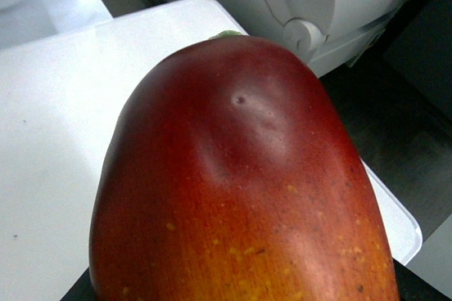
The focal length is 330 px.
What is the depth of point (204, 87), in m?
0.071
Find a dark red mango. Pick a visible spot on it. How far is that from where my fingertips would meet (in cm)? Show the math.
Where the fingertips would meet: pixel (231, 223), depth ≈ 10.0 cm
Dark red mango: pixel (238, 225), depth ≈ 6.1 cm
Forward = object depth - fingertip depth = 6.1 - 10.0 = -3.9 cm
Right of the fingertips ≈ -0.2 cm
Down from the fingertips ≈ -0.9 cm
Total distance = √(forward² + right² + down²) = √((-3.9)² + (-0.2)² + (-0.9)²) = 4.0 cm
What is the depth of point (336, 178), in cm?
6.6
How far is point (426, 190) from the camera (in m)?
0.365
